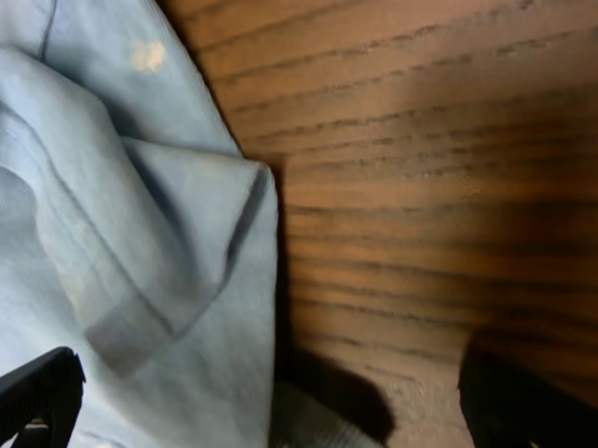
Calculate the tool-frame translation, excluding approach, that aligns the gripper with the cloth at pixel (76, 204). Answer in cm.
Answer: 4.7 cm left and 3.4 cm up
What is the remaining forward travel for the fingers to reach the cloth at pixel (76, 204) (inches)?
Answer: 0.8 in
